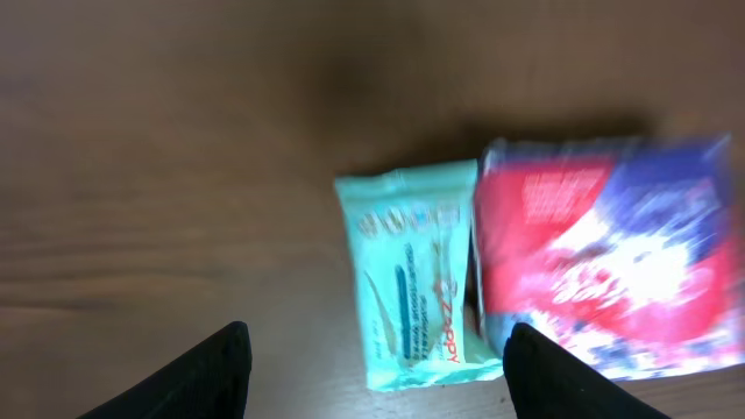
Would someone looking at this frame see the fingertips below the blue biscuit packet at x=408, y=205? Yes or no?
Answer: Yes.
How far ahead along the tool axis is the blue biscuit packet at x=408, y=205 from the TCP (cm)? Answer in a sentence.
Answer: The fingertips would come level with the blue biscuit packet at x=408, y=205 after a forward move of 11.8 cm.
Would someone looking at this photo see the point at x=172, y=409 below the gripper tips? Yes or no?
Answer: Yes.
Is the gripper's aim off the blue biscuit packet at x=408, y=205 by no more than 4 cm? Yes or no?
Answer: Yes
